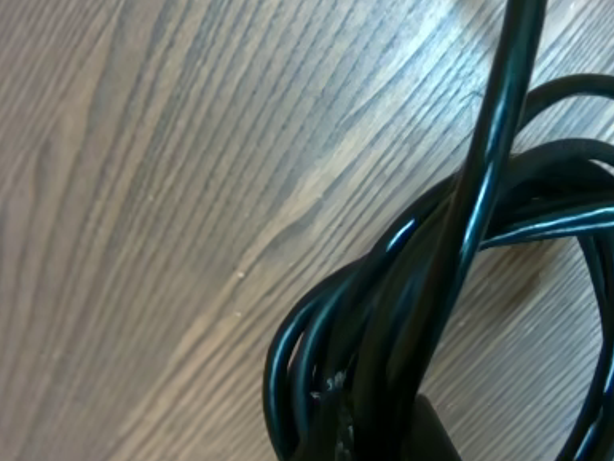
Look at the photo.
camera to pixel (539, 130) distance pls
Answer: 20.3 centimeters or so.
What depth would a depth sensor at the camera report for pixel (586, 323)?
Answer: About 20.5 centimeters.
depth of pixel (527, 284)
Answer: About 21.2 centimeters from the camera.
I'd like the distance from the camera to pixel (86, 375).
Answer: Approximately 29.3 centimeters.
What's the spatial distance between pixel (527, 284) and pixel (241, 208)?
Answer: I'd say 13.5 centimeters.
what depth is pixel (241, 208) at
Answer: Somewhere near 25.2 centimeters.
